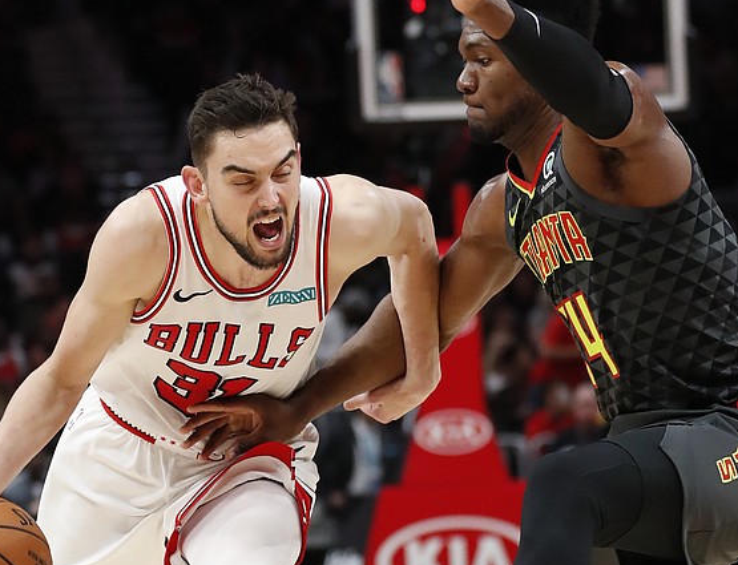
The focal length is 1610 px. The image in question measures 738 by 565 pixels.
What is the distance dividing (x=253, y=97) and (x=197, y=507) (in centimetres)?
113

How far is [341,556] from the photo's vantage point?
9460 mm

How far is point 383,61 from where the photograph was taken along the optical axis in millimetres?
8540

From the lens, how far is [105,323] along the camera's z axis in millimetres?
4311

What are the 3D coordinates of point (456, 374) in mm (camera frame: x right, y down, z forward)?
(489, 512, 9019)

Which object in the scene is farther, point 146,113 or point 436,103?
point 146,113

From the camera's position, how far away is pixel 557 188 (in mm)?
3878

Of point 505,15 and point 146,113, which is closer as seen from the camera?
point 505,15

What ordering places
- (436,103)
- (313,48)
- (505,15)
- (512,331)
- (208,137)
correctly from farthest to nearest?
(313,48) → (512,331) → (436,103) → (208,137) → (505,15)

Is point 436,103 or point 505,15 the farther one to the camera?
point 436,103

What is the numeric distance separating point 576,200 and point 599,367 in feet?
1.37

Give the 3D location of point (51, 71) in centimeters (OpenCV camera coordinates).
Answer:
(-333, -222, 1683)

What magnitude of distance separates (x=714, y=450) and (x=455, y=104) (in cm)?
496

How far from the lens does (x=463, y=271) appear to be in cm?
475

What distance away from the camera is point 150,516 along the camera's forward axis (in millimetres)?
4549

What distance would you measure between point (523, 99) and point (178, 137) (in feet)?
38.8

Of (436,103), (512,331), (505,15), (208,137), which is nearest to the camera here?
(505,15)

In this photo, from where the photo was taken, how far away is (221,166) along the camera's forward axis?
164 inches

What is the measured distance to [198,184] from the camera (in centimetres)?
432

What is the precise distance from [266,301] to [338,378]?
19.9 inches

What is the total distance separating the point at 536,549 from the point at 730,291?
85cm

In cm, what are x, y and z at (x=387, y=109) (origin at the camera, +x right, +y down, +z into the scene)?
(10, -90, 839)

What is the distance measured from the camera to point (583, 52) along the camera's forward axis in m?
3.44
